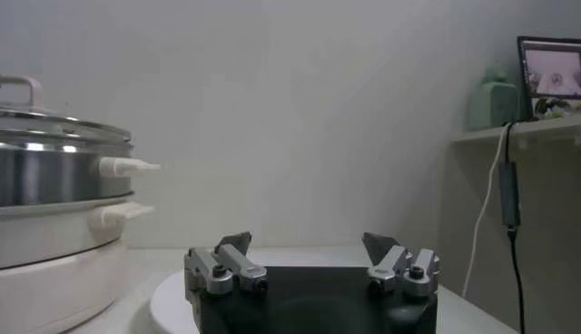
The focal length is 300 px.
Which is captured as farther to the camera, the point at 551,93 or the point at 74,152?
the point at 551,93

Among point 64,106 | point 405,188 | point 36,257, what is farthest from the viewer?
point 405,188

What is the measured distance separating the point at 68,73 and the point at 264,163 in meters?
0.48

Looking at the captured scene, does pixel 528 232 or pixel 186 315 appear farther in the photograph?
pixel 528 232

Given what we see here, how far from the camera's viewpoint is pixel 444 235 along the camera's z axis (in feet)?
2.73

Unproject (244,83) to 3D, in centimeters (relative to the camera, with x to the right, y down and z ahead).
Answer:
(-12.0, -20.5, 72.4)

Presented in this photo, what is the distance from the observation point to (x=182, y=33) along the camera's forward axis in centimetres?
69.8

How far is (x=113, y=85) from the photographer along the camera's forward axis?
0.67 m

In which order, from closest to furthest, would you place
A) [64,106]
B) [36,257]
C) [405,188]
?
1. [36,257]
2. [64,106]
3. [405,188]

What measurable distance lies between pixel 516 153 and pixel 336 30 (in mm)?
618

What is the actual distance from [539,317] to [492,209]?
33.7 cm

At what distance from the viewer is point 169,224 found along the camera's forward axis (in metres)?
0.70

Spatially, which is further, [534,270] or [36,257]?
[534,270]

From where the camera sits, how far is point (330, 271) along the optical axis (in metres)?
0.17

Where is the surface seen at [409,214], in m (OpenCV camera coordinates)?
(0.318, 0.127, 0.812)

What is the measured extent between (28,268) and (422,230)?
0.82 metres

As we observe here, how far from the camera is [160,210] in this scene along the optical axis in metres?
0.70

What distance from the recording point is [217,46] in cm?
71.1

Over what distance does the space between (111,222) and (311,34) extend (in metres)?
0.62

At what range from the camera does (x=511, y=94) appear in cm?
80.2

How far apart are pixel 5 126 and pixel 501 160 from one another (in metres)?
0.84

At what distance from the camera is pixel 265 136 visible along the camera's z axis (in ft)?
2.41

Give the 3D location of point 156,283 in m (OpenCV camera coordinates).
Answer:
(-0.222, 0.186, 0.477)
